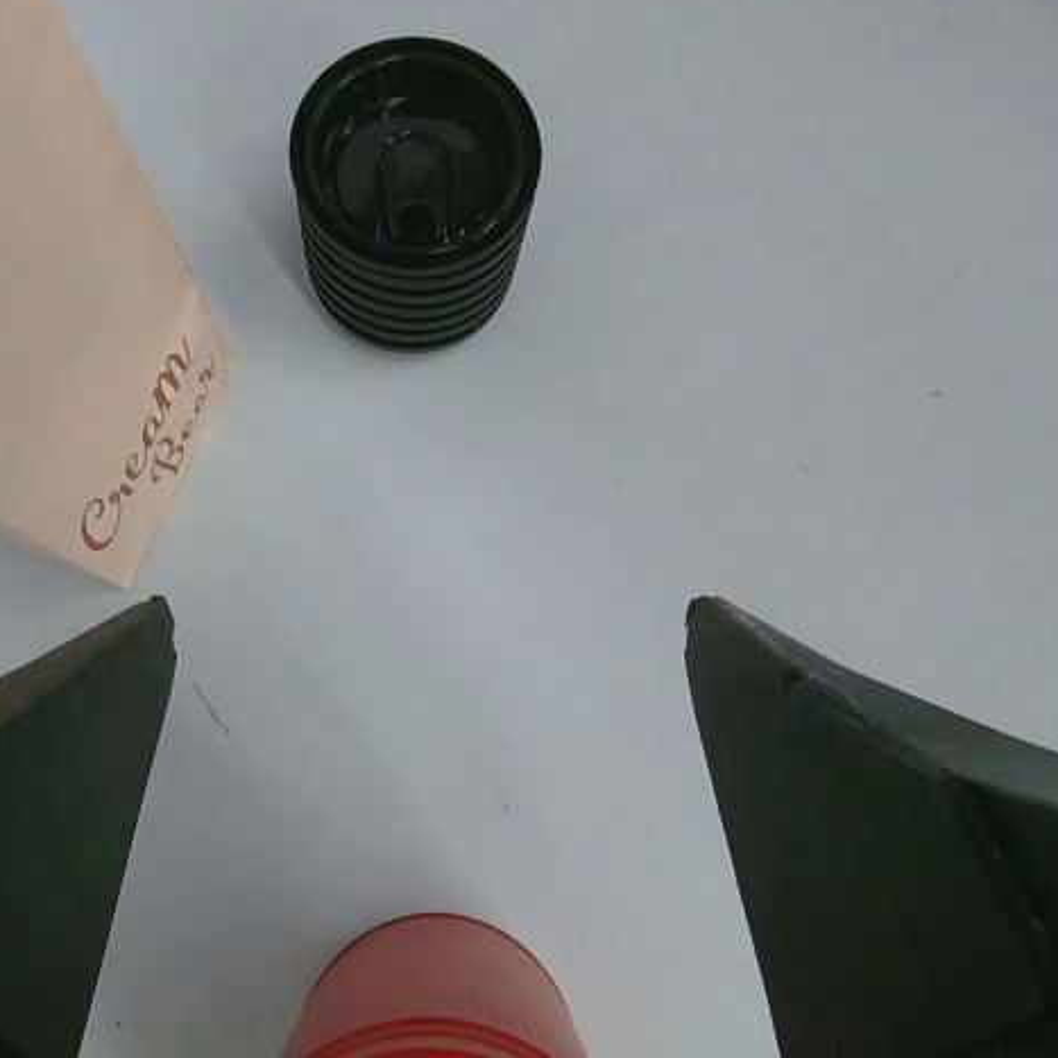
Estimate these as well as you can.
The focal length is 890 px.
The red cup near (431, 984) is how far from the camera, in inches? 9.3 in
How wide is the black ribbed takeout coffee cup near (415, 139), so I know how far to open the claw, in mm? 85 mm
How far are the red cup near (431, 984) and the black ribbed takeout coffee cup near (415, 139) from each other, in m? 0.286 m
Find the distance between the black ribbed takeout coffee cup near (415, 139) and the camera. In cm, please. 33.3 cm
